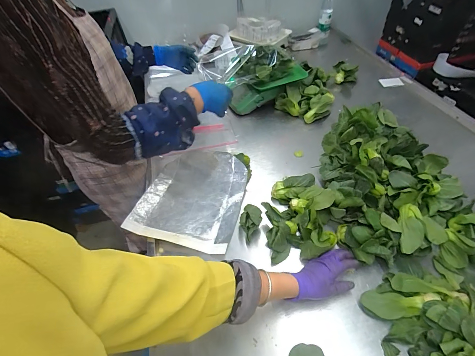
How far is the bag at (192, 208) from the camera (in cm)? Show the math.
Edge pixels: (136, 204), (234, 231)
Actual size ≈ 28.3 cm
Size in the image = sqrt((234 - 136)^2 + (231 - 204)^2) = 102 px
Focal length ≈ 260 px
Distance from the camera = focal length * actual size / size in the image = 260 * 28.3 / 102 = 72.1 cm
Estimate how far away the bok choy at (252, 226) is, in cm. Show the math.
Edge pixels: (258, 207), (246, 243)
Actual size ≈ 9.6 cm
Size in the image = sqrt((258 - 246)^2 + (243 - 207)^2) = 38 px
Distance from the camera = focal length * actual size / size in the image = 260 * 9.6 / 38 = 65.7 cm
